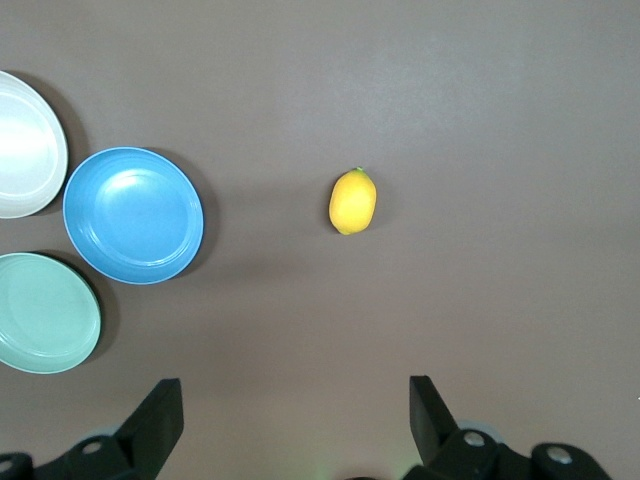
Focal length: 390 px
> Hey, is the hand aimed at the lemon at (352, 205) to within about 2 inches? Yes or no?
no
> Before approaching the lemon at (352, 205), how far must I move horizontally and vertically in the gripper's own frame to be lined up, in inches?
right: 2.1 inches, up: 2.6 inches
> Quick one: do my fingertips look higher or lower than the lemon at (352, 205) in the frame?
lower
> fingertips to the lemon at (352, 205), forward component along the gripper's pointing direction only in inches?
about 14.1 inches
